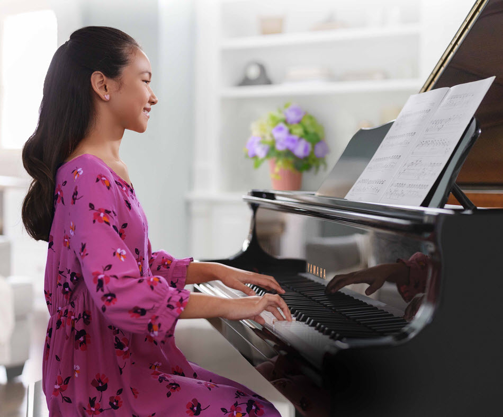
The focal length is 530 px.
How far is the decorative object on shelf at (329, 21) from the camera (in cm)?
416.0
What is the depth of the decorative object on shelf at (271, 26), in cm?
433.2
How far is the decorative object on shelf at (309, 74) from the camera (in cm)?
419.1
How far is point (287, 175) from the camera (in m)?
4.11
